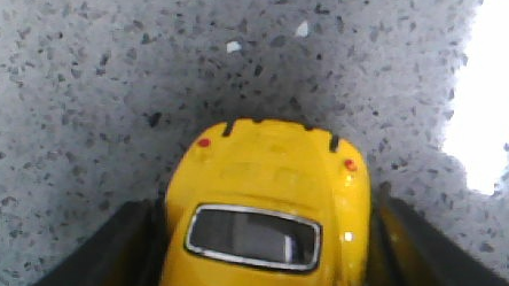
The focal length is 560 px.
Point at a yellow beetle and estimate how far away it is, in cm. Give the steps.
Pixel: (269, 195)
Edges: (165, 259), (362, 283)
Size in the image = sqrt((362 - 165)**2 + (283 - 259)**2) = 198 px
Real size ~ 4.0 cm
Distance from the camera = focal length * real size / size in the image = 560 * 4.0 / 198 = 11.3 cm
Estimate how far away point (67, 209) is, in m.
0.15
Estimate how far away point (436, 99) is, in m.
0.13
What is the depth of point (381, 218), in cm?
11.4
